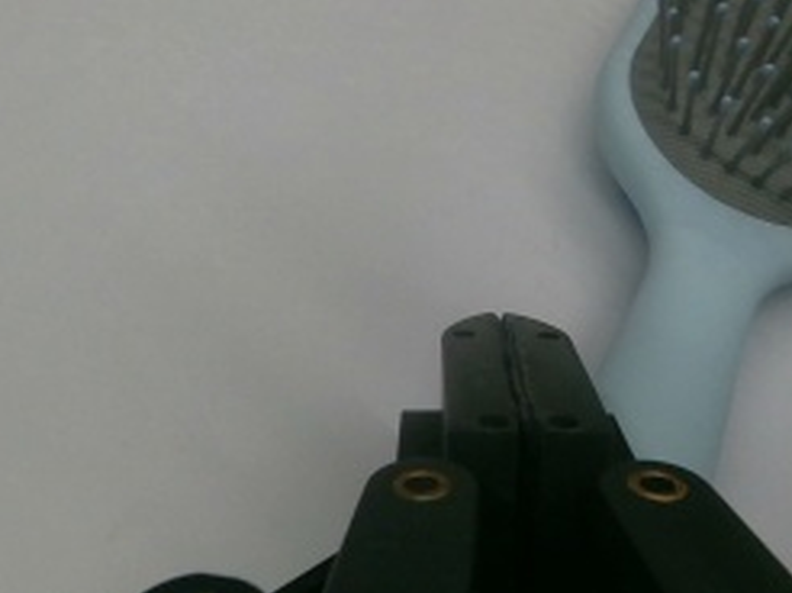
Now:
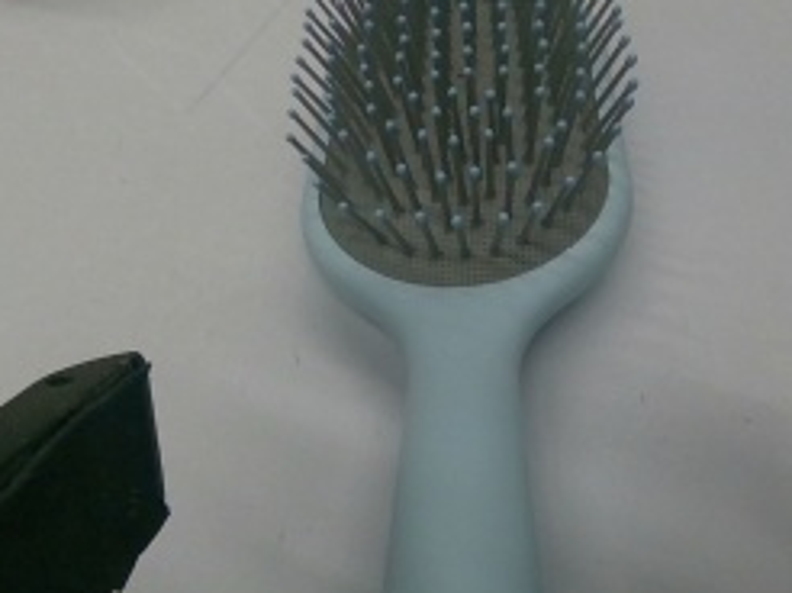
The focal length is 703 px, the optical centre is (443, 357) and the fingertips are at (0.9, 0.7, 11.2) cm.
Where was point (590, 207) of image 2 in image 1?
out of view
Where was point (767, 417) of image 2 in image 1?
out of view
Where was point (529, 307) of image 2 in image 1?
[791, 260]
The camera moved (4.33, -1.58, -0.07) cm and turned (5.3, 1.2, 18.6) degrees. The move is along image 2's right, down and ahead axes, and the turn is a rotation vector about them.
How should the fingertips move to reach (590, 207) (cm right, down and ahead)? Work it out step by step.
Match in image 1: out of view, so can't triangulate
Depth ≈ 13.8 cm
Right of the camera = (x - centre x) · depth / focal length = (590 - 443) · 13.8 / 703 = 2.9 cm
Down from the camera = (y - centre y) · depth / focal length = (207 - 357) · 13.8 / 703 = -2.9 cm
Offset = (right, down, depth) - fingertips = (2.9, -2.9, 13.8) - (0.9, 0.7, 11.2) = (2.0, -3.6, 2.6) cm
Between the fingers? no
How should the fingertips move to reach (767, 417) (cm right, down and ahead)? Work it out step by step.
Match in image 1: out of view, so can't triangulate
Depth ≈ 13.4 cm
Right of the camera = (x - centre x) · depth / focal length = (767 - 443) · 13.4 / 703 = 6.2 cm
Down from the camera = (y - centre y) · depth / focal length = (417 - 357) · 13.4 / 703 = 1.1 cm
Offset = (right, down, depth) - fingertips = (6.2, 1.1, 13.4) - (0.9, 0.7, 11.2) = (5.3, 0.4, 2.2) cm
Between the fingers? no
